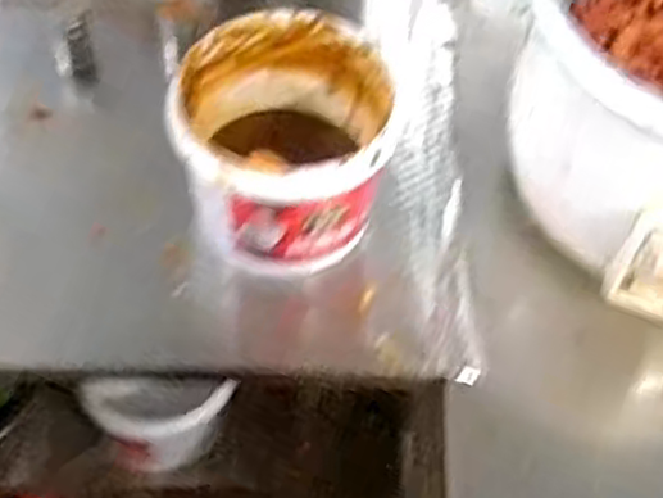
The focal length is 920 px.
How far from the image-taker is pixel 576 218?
73.5 centimetres

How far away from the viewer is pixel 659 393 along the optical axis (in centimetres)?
78.4

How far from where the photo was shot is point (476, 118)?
0.914 metres

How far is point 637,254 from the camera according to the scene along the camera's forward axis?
0.718 metres

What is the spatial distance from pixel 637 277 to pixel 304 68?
0.323 metres

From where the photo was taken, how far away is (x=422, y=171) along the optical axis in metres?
0.881

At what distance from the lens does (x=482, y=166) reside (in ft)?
2.911

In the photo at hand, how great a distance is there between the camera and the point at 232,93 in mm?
815

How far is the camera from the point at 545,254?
84.8 cm

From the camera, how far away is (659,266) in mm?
710

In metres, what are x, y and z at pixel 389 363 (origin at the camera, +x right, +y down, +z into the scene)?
(0.047, 0.092, 0.782)

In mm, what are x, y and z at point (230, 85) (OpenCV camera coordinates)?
(-90, -146, 809)

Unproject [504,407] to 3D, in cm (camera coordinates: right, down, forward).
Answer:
(13.5, 12.1, 75.5)

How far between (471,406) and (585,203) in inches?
7.15

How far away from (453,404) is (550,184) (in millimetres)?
192
